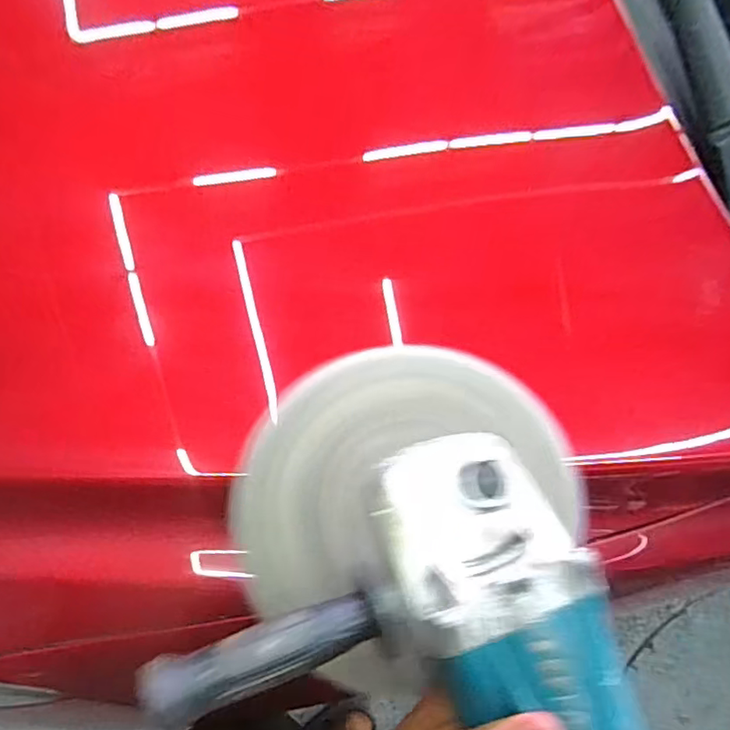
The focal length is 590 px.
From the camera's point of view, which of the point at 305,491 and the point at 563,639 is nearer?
the point at 563,639

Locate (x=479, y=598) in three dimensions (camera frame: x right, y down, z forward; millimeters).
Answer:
(52, 107, 252)

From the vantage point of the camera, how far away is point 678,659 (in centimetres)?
133.8

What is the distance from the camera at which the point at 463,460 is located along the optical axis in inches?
12.05

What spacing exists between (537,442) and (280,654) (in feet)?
0.77

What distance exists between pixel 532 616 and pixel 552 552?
3.4 centimetres

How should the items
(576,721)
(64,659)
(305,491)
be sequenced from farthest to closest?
(64,659), (305,491), (576,721)

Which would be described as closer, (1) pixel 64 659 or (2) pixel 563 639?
(2) pixel 563 639

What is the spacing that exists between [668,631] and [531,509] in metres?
1.38

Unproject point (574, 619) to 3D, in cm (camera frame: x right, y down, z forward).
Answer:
(9.7, 12.0, 25.9)

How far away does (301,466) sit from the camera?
1.243 feet

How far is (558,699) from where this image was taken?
0.799ft

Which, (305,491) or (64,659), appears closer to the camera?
(305,491)

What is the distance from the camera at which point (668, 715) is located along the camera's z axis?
130.1cm

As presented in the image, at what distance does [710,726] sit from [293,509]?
1.47 metres

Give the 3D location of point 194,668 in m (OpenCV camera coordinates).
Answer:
(-0.081, 0.145, 0.252)

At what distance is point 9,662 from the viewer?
0.43 metres

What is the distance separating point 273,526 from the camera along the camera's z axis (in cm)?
36.4

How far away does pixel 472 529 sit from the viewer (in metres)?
0.28

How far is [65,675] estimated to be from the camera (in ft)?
1.48

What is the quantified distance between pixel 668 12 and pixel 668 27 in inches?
0.42

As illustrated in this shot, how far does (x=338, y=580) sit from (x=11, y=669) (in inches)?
12.11

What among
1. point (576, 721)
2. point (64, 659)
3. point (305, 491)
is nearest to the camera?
point (576, 721)
